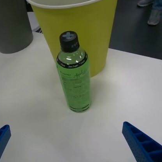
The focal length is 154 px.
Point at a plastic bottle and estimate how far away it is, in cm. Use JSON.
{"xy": [74, 82], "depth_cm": 28.7}
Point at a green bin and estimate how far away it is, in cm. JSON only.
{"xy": [53, 24], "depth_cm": 30.7}
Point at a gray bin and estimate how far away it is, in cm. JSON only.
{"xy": [2, 16], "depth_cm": 46.2}
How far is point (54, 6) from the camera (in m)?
0.265
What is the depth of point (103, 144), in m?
0.326
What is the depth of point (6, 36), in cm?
51.7
